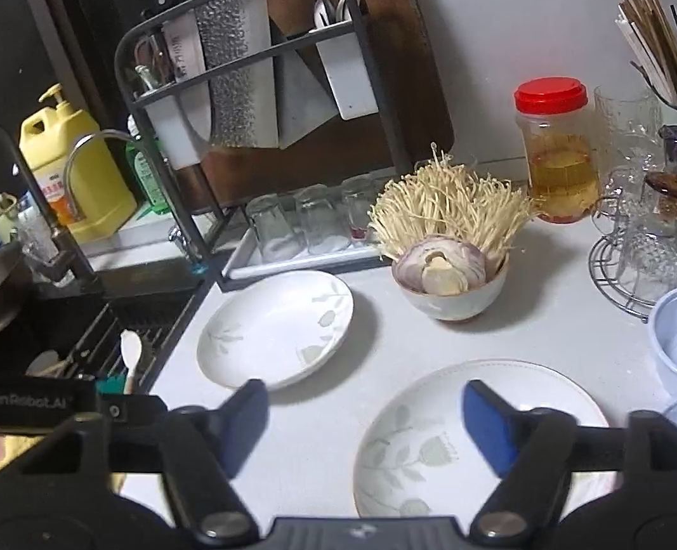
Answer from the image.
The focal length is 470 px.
From the lens, the spot at (318, 465) is about 37.9 centimetres away.
The range from the camera to the spot at (356, 155) is 58.9 centimetres.
The camera's distance to the spot at (625, 405) comes out to 32.1 centimetres.
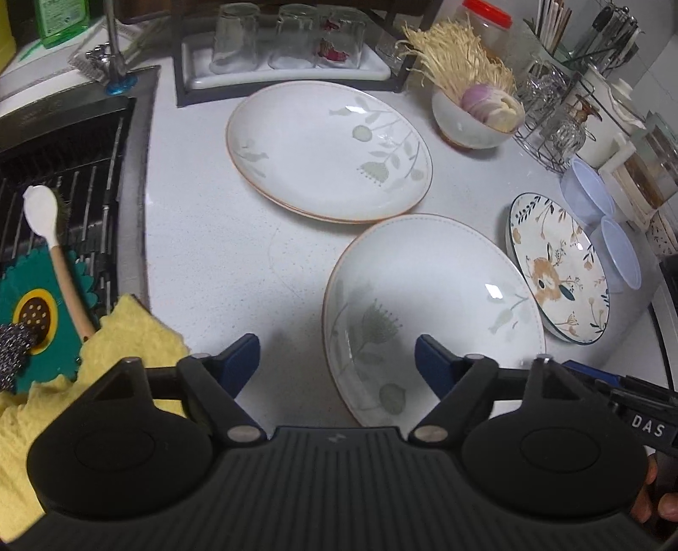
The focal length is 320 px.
From the lens, the spot at (523, 65) is about 40.2 centimetres away.
The range from the camera to the spot at (322, 229) is 25.2 centimetres.
The camera's distance to the spot at (210, 153) comes out to 26.0 centimetres.
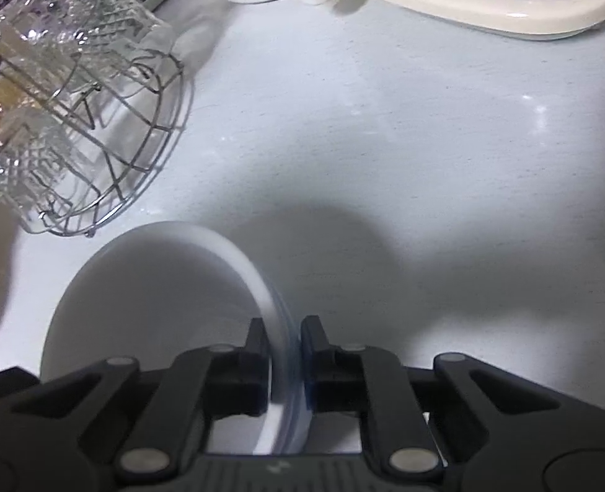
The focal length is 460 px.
From the lens, the spot at (128, 162) is about 29.8 centimetres away.
The range from the camera to the spot at (241, 370) is 10.1 centimetres.
The camera's distance to the spot at (117, 315) comes out to 17.8 centimetres.
